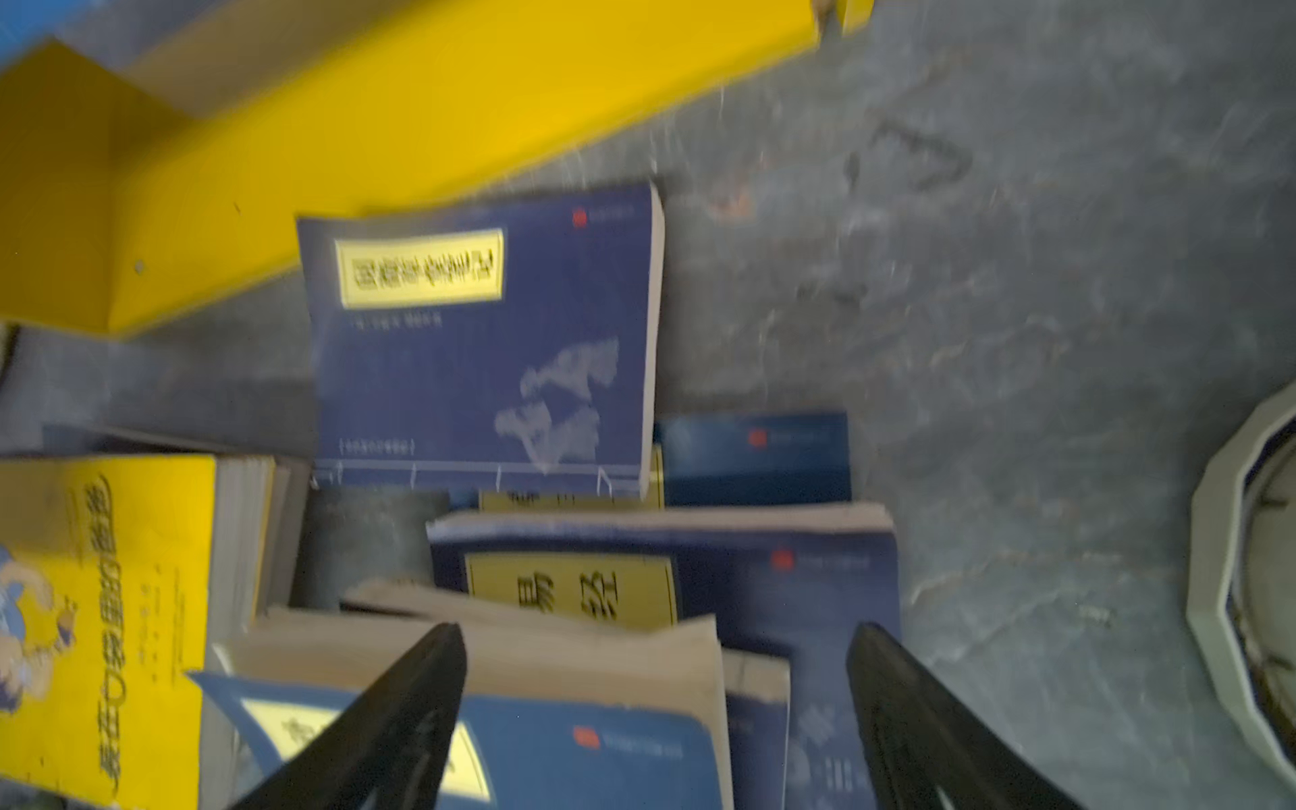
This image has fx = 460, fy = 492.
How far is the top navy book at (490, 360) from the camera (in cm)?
21.3
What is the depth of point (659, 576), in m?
0.17
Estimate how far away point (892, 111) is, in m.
0.20
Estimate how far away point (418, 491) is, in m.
0.24
